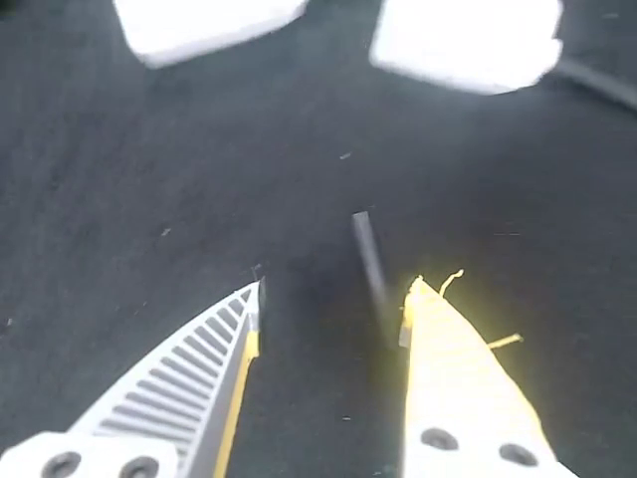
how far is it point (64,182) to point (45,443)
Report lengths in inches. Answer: 3.9 inches
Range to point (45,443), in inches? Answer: 2.8 inches
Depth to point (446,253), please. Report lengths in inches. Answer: 6.7 inches
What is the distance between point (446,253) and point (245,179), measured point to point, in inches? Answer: 3.1 inches
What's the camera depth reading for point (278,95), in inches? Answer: 6.1 inches
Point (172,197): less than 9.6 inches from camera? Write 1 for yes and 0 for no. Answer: 1
